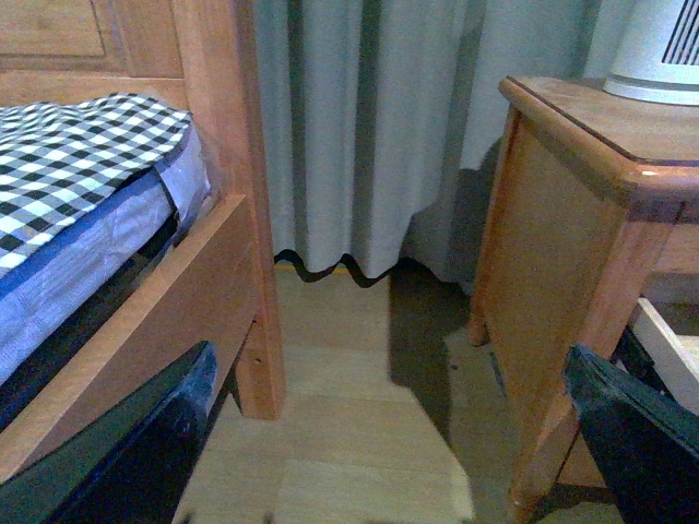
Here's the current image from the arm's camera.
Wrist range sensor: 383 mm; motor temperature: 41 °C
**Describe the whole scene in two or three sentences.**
A wooden bed frame with blue bedding and a black-and-white checkered cloth is on the left, and a wooden cabinet with an open drawer and a white object on top is on the right. Between them is a pale floor, with a grey-blue curtain hanging at the back. Two dark gripper fingers reach in from the lower edges of the view.

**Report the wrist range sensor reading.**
383 mm

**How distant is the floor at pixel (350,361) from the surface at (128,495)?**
Between the surface at (128,495) and the floor at pixel (350,361), the distance is 0.761 m.

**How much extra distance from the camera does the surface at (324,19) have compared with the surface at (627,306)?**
In this image, the surface at (324,19) is behind the surface at (627,306) by roughly 0.346 m.

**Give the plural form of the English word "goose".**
The plural of "goose" is "geese".

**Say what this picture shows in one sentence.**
It shows part of a bedroom, with a wooden bed on the left, a wooden cabinet on the right and a grey-blue curtain behind them.

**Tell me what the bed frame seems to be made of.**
The bed frame seems to be made of wood.

